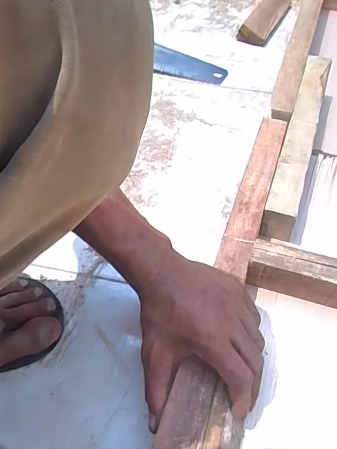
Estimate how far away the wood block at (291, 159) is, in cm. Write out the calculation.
Endpoints: (317, 56), (274, 238)
Real size ≈ 25.5 cm
Apparent size = √((317 - 274)² + (238 - 56)²) = 187 px
Focal length ≈ 370 px
Distance = focal length × real size / apparent size = 370 × 25.5 / 187 = 50.5 cm
